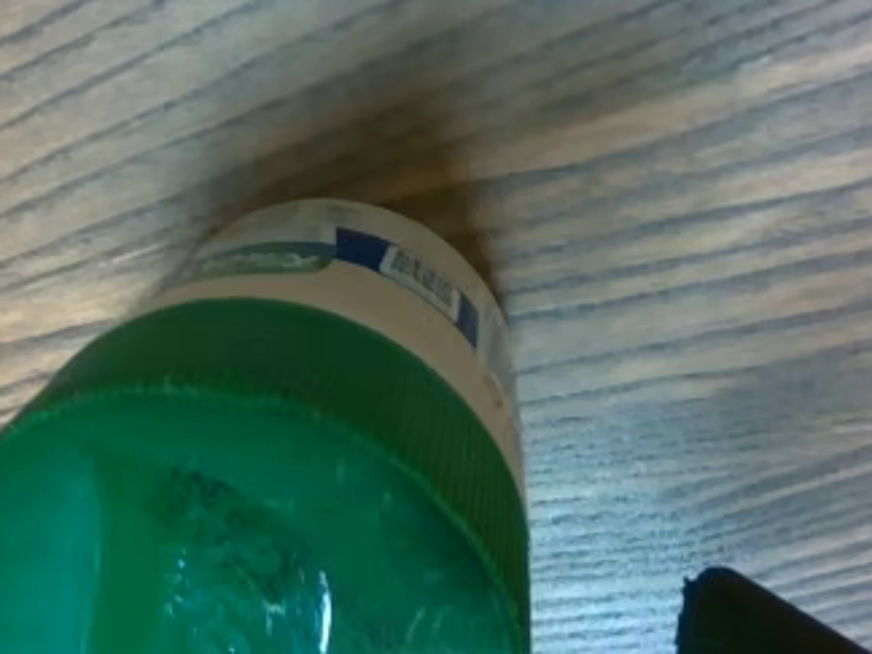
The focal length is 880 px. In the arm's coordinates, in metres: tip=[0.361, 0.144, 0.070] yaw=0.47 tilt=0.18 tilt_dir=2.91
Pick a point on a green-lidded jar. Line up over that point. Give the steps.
Green-lidded jar: at (232, 547)
Spot straight below the gripper: (327, 609)
Gap right in the picture ~ -0.008 m
Gap up in the picture ~ 0.011 m
Picture right, in the arm's axes = (cos(yaw), sin(yaw)) = (cos(0.47), sin(0.47)) = (0.892, 0.453)
Picture up, in the arm's axes = (-sin(yaw), cos(yaw)) = (-0.453, 0.892)
Move = gap right * picture right + gap up * picture up = -0.008 * (0.892, 0.453) + 0.011 * (-0.453, 0.892) = (-0.012, 0.006) m
Goal = tip + move = (0.361, 0.144) + (-0.012, 0.006) = (0.349, 0.150) m
Distance to move = sqrt((-0.012)**2 + 0.006**2) = 0.013 m
Lined up to begin with (within 0.02 m)? 0.013 < 0.02, so yes
